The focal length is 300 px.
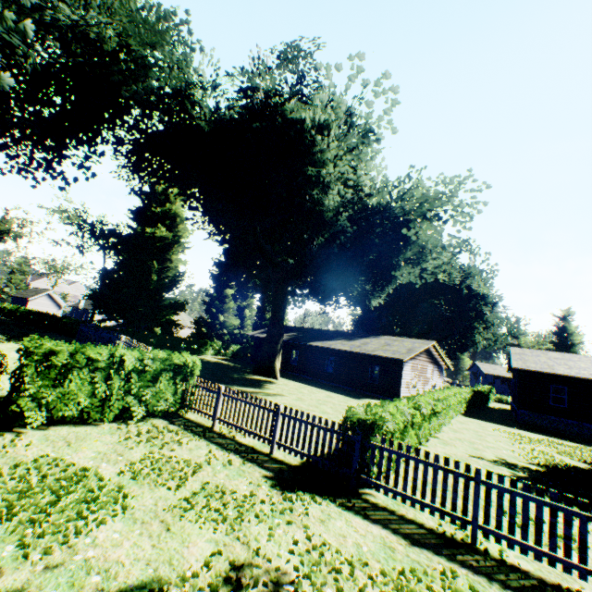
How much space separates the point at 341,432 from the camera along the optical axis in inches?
299

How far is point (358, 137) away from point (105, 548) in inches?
969

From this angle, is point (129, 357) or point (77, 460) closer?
point (77, 460)

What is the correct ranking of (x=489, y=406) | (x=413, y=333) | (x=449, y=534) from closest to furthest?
1. (x=449, y=534)
2. (x=489, y=406)
3. (x=413, y=333)

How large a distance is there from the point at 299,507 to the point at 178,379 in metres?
6.27

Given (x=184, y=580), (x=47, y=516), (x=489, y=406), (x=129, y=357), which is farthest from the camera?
(x=489, y=406)

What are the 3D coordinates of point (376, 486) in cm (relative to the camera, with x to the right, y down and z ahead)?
(188, 441, 687)

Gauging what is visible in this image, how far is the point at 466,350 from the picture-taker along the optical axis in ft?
144

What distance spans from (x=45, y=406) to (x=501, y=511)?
1052 centimetres

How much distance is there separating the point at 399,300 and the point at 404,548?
38.6m

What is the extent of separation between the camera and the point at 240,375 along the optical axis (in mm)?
24797

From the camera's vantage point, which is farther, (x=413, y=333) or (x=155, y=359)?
(x=413, y=333)

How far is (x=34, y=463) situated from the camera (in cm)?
588

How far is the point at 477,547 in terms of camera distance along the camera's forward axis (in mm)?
5641

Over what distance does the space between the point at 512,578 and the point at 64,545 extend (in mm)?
6914

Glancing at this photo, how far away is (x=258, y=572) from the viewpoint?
13.5 ft

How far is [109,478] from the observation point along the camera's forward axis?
18.9ft

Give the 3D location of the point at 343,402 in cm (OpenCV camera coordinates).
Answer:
(318, 712, 1973)

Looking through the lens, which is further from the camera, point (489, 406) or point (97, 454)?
point (489, 406)

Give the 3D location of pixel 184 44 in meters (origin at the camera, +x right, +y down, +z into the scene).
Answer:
(-6.29, -14.17, 16.70)

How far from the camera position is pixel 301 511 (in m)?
5.83

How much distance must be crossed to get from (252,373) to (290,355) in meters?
7.20

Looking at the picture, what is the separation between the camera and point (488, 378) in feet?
213
